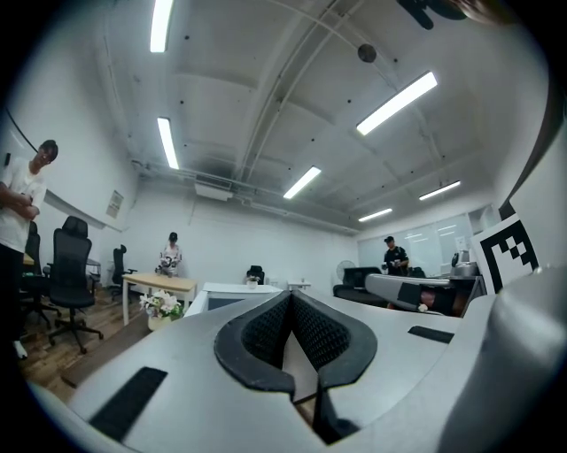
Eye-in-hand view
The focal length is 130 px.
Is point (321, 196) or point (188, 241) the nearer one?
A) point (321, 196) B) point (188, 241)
B
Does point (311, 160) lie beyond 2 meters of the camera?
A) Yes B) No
A
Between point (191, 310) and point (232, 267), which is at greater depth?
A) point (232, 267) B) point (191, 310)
A
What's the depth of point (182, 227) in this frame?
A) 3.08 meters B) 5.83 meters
A
